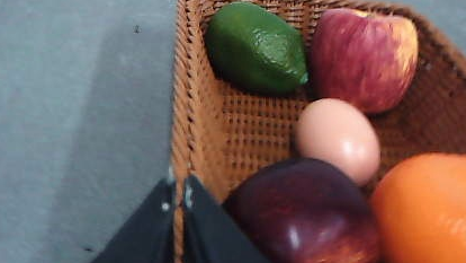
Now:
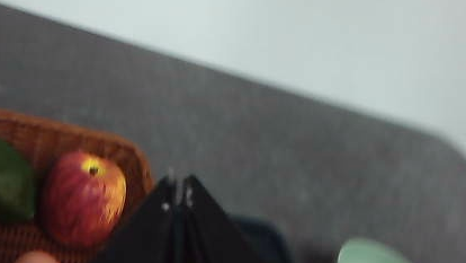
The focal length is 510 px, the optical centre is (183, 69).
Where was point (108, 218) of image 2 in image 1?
[403, 66]
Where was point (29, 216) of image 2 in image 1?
[302, 79]
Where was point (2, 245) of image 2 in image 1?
[279, 117]
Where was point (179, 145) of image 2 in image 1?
[452, 35]
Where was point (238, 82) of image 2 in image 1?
out of view
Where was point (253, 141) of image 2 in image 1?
out of view
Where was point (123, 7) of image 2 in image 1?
out of view
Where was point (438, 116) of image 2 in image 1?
out of view
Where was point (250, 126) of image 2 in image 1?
out of view
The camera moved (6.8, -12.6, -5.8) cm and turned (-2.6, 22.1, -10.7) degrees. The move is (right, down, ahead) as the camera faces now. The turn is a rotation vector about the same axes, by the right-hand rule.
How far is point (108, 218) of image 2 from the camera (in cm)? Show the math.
Same point in image 1: (403, 66)
Lens distortion: small
Corrected for the turn = (403, 66) rotated by (2.6, -22.1, 10.7) degrees = (194, 64)
Shift in y = 64 - 218 = -154 px
Pixels from centre = 64 - 69 = -5 px
Depth = (focal length * move down - pixels from centre * move ahead) / shift = (510 * (-12.6) - (-5) * (-5.8)) / (-154) = (-6426 - 29) / (-154) = -6455 / (-154) = 41.9 cm
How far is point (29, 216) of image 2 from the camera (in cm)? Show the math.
Same point in image 1: (302, 79)
Lens distortion: small
Corrected for the turn = (302, 79) rotated by (2.6, -22.1, 10.7) degrees = (102, 59)
Shift in y = 59 - 216 = -157 px
Pixels from centre = 59 - 69 = -10 px
Depth = (focal length * move down - pixels from centre * move ahead) / shift = (510 * (-12.6) - (-10) * (-5.8)) / (-157) = (-6426 - 58) / (-157) = -6484 / (-157) = 41.3 cm
